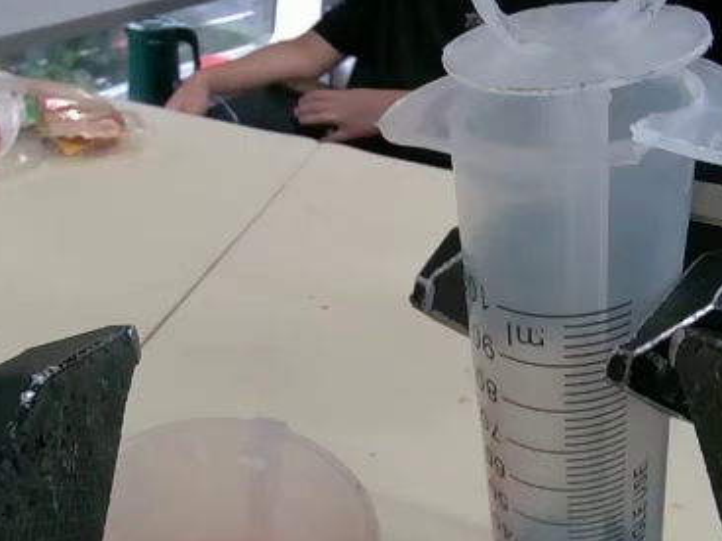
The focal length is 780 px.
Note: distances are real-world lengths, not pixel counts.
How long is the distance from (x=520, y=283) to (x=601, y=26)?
4.1cm

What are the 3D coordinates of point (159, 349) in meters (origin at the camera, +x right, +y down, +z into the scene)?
(-0.116, 0.046, 0.440)

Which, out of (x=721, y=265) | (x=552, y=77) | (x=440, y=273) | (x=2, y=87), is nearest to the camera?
(x=552, y=77)

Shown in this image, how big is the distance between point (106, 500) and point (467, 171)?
0.072m

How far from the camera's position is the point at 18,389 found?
2.85 inches

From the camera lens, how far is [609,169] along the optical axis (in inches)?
4.39

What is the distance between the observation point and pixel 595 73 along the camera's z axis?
109 millimetres

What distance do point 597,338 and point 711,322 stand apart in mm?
21

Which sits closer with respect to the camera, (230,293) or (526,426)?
(526,426)

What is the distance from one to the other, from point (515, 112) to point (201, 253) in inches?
17.63

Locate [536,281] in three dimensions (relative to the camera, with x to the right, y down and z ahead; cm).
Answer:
(2.8, 0.2, 12.3)

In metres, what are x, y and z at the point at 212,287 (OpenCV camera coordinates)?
(-0.097, 0.011, 0.506)

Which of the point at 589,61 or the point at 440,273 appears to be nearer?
the point at 589,61

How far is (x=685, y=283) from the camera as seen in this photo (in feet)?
0.435

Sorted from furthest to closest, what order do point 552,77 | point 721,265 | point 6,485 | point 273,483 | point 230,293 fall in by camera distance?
point 230,293
point 273,483
point 721,265
point 552,77
point 6,485

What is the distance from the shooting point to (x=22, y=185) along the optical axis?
1.960 ft

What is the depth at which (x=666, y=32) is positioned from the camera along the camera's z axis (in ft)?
0.370

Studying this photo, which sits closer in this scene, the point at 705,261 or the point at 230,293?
the point at 705,261

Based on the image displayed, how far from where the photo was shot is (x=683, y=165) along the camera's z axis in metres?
0.117

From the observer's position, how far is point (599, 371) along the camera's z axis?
0.421 ft

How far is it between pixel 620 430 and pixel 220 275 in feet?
1.347

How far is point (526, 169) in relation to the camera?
11.4 centimetres

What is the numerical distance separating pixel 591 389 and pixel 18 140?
0.590m
